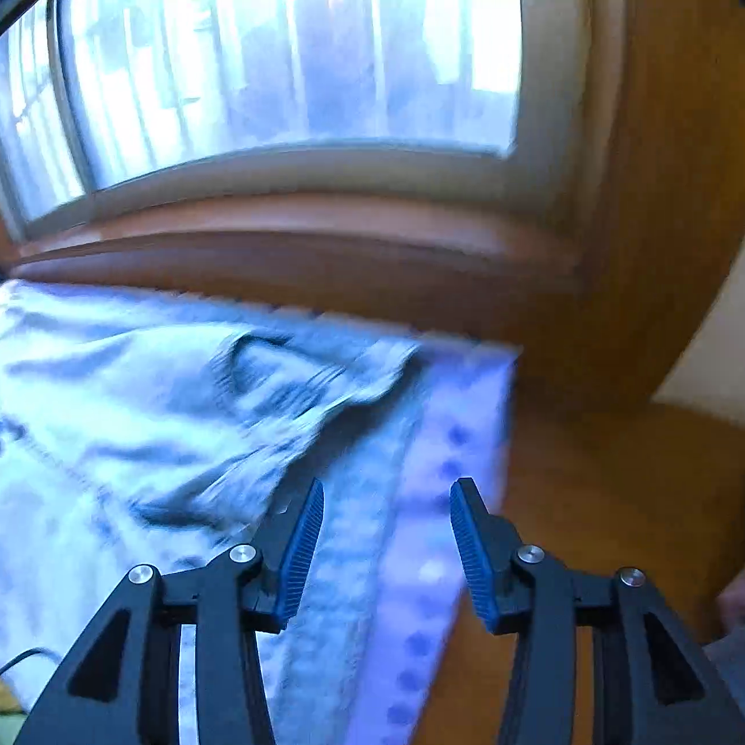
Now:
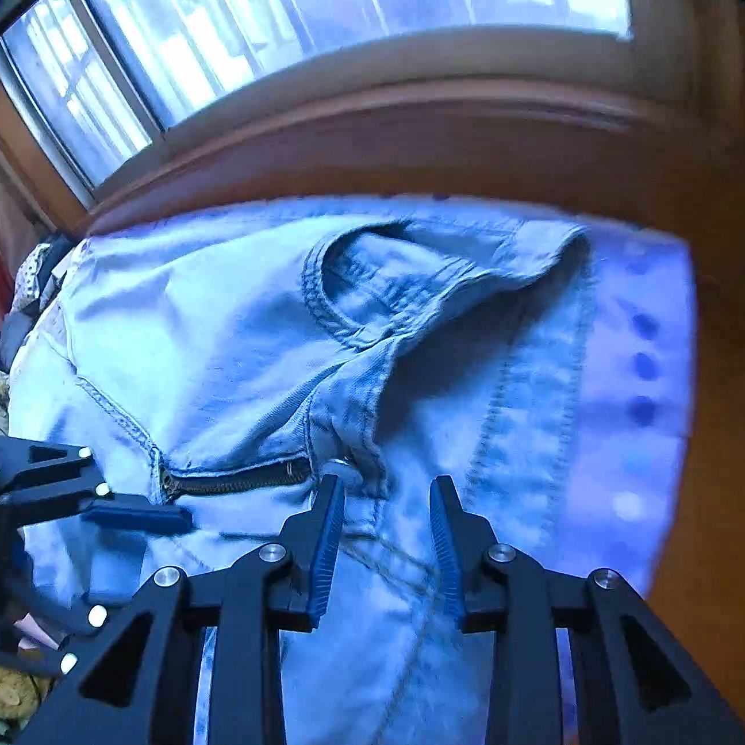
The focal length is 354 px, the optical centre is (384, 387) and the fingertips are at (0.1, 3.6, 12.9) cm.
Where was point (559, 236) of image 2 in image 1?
[400, 354]
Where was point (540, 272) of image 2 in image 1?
[385, 387]
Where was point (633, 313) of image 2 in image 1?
[451, 423]
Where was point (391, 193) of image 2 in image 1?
[278, 304]
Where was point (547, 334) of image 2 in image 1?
[379, 442]
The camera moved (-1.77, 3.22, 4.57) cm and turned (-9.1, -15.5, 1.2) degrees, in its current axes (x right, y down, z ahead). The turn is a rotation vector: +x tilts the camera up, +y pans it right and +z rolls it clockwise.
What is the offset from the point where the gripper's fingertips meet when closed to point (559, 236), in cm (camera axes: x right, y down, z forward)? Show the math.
Match in image 1: (400, 354)
Lens distortion: too large to triangulate
Depth ≈ 14.3 cm
Right of the camera ≈ 8.4 cm
Down from the camera ≈ -7.2 cm
From the fingertips = (right, down, depth) − fingertips = (8.4, -7.2, 14.3) − (0.1, 3.6, 12.9) = (8.3, -10.8, 1.4) cm
Between the fingers? no
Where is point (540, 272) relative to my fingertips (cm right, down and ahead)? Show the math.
Match in image 1: (385, 387)
Lens distortion: too large to triangulate
Depth ≈ 13.5 cm
Right of the camera ≈ 6.7 cm
Down from the camera ≈ -4.9 cm
From the fingertips = (right, down, depth) − fingertips = (6.7, -4.9, 13.5) − (0.1, 3.6, 12.9) = (6.6, -8.5, 0.6) cm
Between the fingers? no
